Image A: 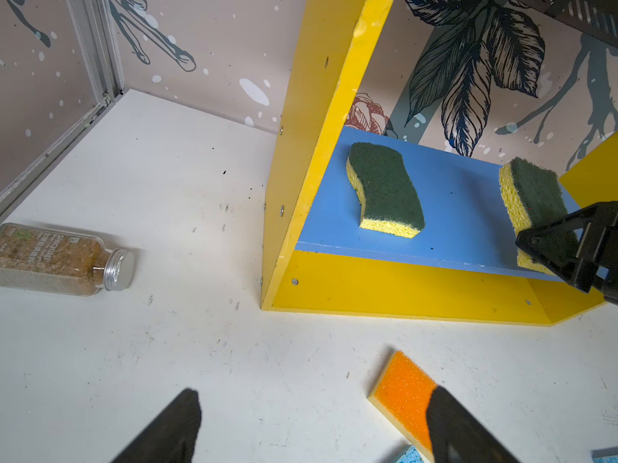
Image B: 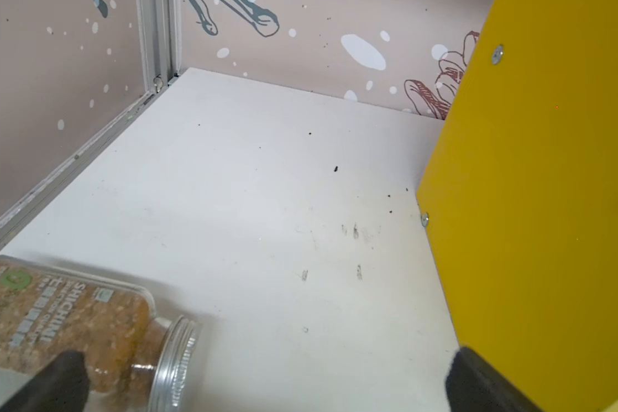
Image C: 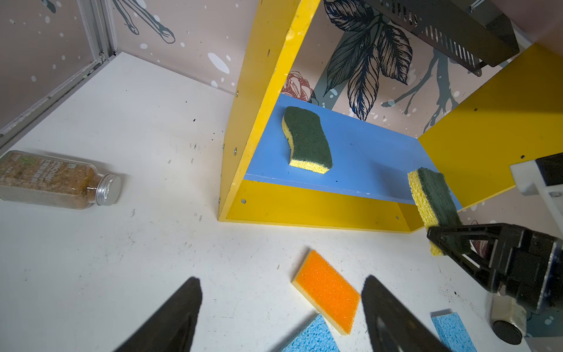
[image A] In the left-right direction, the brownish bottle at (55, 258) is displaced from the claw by 9.8 in to the left.
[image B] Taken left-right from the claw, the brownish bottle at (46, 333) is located 3.6 in to the left.
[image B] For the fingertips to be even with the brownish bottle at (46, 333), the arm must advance 2.0 in.
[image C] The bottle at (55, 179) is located 12.8 in from the end effector's fingertips.
